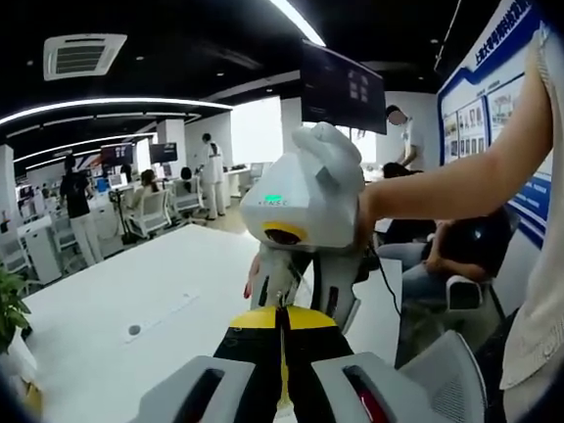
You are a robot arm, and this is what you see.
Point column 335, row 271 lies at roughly 0.150 m from the camera.
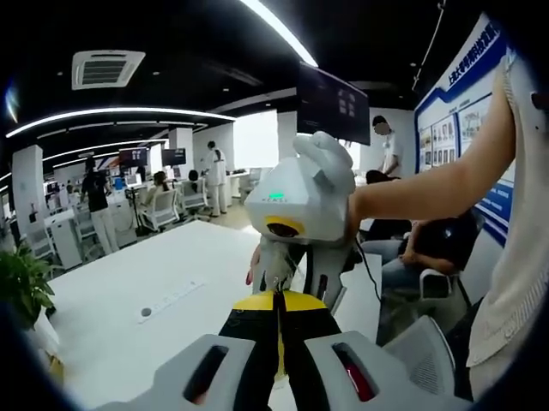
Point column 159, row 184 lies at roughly 2.157 m from the camera.
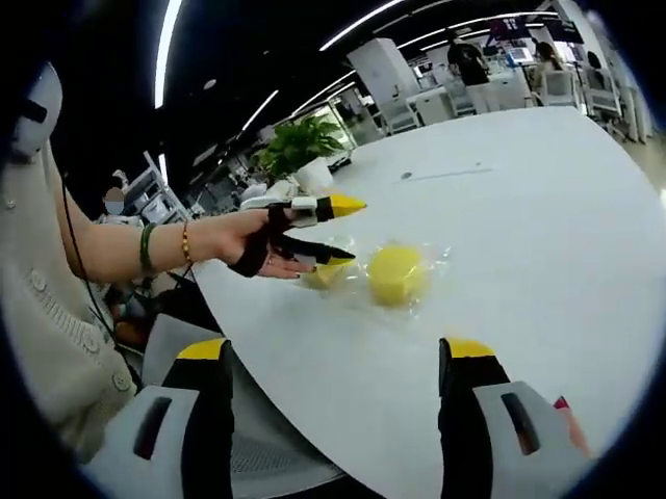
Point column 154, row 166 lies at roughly 1.619 m from the camera.
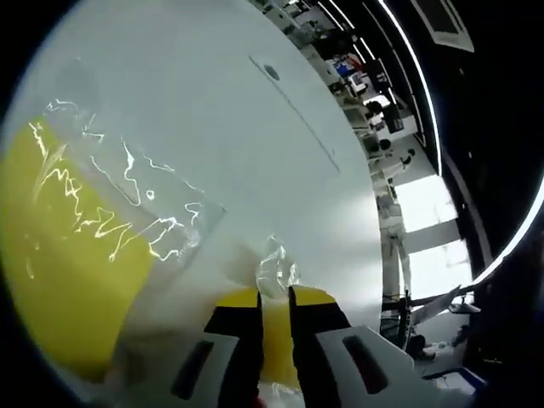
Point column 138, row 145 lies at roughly 0.085 m from the camera.
